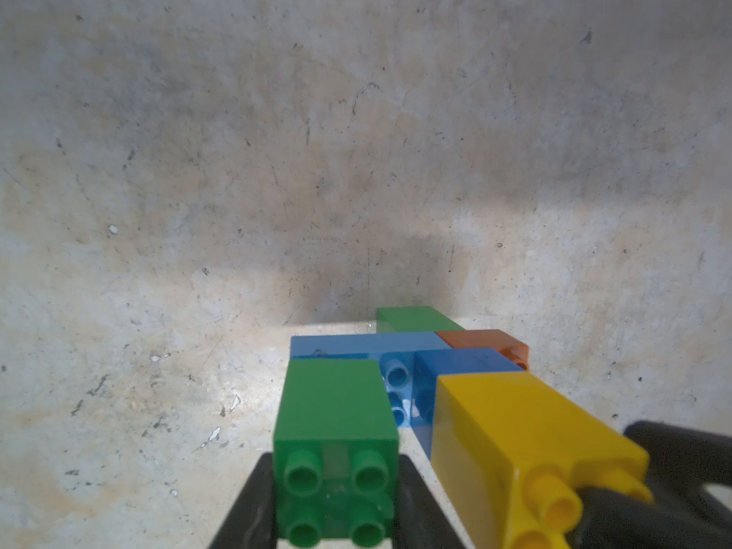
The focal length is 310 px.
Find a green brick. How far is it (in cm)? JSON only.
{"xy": [335, 430], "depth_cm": 7.0}
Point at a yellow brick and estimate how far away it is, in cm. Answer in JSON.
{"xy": [522, 446], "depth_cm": 6.4}
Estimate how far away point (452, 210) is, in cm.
16.7
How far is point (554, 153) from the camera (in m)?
0.17
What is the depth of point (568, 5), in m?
0.15
